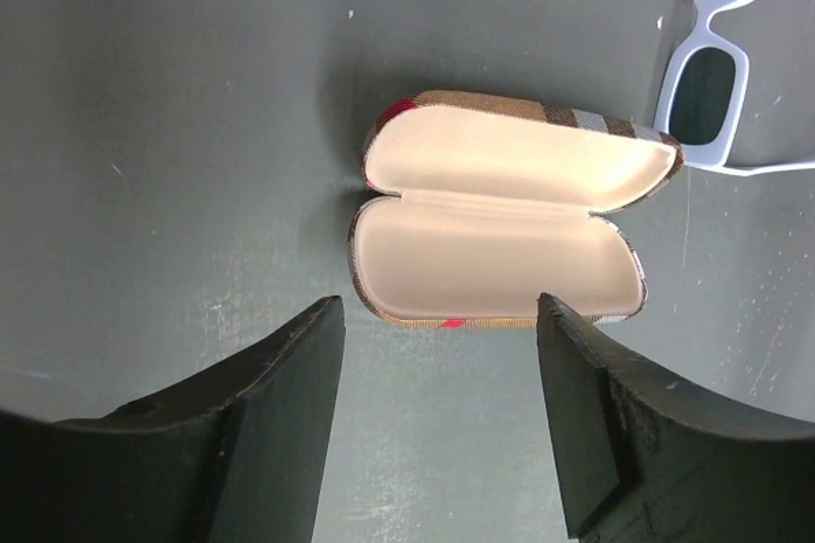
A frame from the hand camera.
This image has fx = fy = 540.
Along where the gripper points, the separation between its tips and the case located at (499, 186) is 0.11 meters.
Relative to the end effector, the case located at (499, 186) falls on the right.
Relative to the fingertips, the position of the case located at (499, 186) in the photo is higher.
